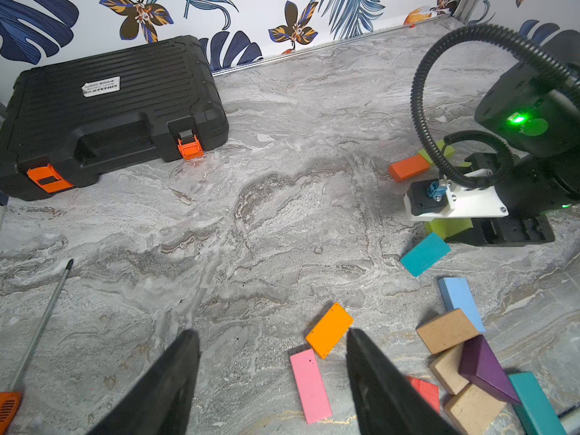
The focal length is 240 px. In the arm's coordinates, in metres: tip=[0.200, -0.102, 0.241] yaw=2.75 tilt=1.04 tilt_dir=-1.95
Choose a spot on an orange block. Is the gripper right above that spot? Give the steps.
Orange block: at (334, 323)
Where the gripper would land: (276, 363)
Offset right in the picture ≈ 0.072 m
Offset up in the picture ≈ 0.038 m
Picture right, in the arm's axes = (cos(yaw), sin(yaw)) = (cos(2.75), sin(2.75)) = (-0.924, 0.382)
Picture up, in the arm's axes = (-sin(yaw), cos(yaw)) = (-0.382, -0.924)
Move = offset right × picture right + offset up × picture up = 0.072 × (-0.924, 0.382) + 0.038 × (-0.382, -0.924) = (-0.081, -0.008) m
Target = tip + move = (0.200, -0.102) + (-0.081, -0.008) = (0.119, -0.110) m
Distance to move = √((-0.081)² + (-0.008)²) = 0.081 m
Lined up (within 0.02 m)? 0.081 ≥ 0.02, so no
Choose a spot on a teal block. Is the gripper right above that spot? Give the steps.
Teal block: at (540, 420)
Where the gripper would land: (276, 363)
Offset right in the picture ≈ 0.265 m
Offset up in the picture ≈ -0.046 m
Picture right, in the arm's axes = (cos(yaw), sin(yaw)) = (cos(2.75), sin(2.75)) = (-0.924, 0.382)
Picture up, in the arm's axes = (-sin(yaw), cos(yaw)) = (-0.382, -0.924)
Move = offset right × picture right + offset up × picture up = 0.265 × (-0.924, 0.382) + (-0.046) × (-0.382, -0.924) = (-0.227, 0.144) m
Target = tip + move = (0.200, -0.102) + (-0.227, 0.144) = (-0.027, 0.042) m
Distance to move = √((-0.227)² + 0.144²) = 0.269 m
Lined up (within 0.02 m)? 0.269 ≥ 0.02, so no
